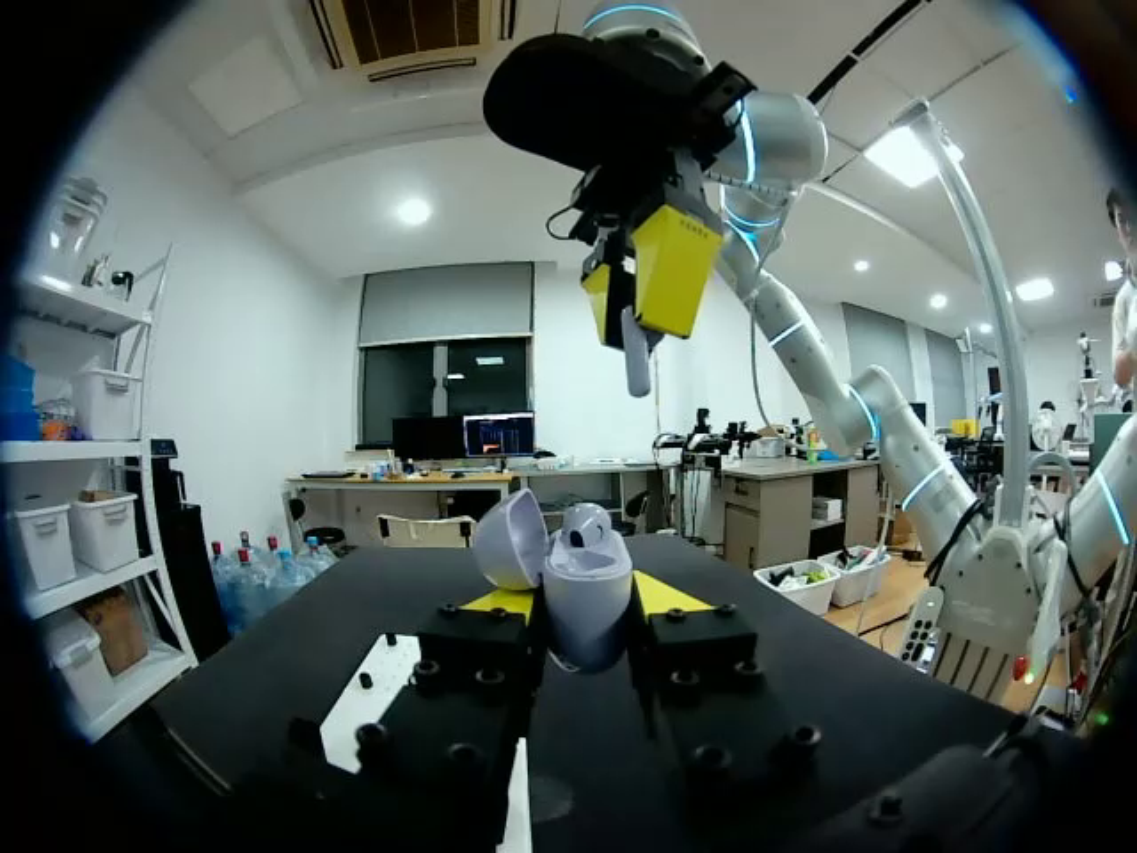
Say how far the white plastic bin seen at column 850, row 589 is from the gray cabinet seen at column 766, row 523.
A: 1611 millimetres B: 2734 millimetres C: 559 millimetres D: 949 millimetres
C
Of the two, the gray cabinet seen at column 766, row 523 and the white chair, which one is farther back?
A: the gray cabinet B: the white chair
A
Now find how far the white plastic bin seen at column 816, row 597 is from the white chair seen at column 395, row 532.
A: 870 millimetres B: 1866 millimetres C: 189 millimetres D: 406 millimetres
B
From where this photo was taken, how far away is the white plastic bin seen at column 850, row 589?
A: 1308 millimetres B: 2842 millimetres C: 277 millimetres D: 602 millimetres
A
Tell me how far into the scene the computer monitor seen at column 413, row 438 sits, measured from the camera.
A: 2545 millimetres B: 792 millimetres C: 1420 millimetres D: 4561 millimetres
A
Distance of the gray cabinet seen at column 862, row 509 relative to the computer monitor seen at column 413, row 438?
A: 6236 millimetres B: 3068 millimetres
B
